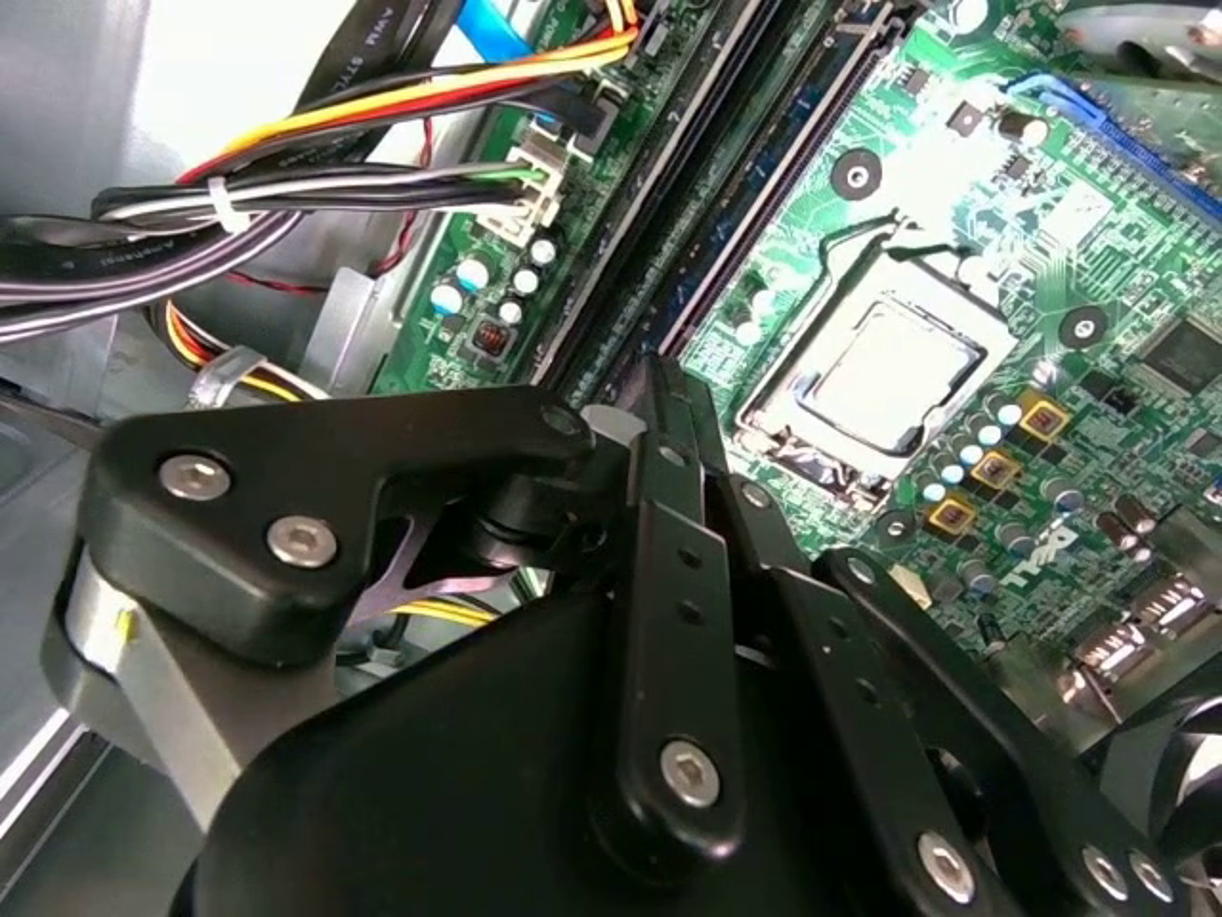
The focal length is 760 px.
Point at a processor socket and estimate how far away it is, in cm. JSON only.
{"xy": [892, 344], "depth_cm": 19.6}
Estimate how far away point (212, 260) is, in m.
0.144
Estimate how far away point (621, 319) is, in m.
0.198
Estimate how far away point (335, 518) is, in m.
0.076
